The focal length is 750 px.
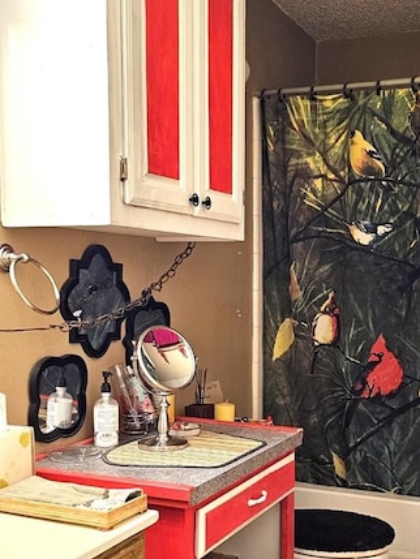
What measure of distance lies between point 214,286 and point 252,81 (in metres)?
0.91

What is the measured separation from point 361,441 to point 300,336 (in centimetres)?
51

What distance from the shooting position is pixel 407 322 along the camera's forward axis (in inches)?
118

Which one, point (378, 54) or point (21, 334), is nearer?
point (21, 334)

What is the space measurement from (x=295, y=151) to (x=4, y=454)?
1.95 meters

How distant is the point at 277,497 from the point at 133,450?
45 centimetres

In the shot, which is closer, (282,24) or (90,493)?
(90,493)

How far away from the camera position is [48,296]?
205 cm

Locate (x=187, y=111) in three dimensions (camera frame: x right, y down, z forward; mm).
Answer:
(-57, -442, 2042)

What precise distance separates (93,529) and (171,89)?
111 centimetres

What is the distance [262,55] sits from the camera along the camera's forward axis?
329cm

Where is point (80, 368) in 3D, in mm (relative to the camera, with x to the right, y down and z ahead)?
(-365, 253, 2148)

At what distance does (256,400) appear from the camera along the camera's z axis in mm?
3298

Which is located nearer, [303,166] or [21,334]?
[21,334]

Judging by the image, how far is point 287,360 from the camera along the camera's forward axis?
10.6ft

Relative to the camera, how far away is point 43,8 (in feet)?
5.91

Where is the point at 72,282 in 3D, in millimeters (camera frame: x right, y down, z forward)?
(-378, 10, 2121)

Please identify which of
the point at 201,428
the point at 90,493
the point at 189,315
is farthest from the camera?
the point at 189,315

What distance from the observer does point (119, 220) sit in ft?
5.78

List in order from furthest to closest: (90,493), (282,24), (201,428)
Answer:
1. (282,24)
2. (201,428)
3. (90,493)

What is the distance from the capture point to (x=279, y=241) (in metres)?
3.24

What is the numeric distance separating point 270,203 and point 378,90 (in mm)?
643

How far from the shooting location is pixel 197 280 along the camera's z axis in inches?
112
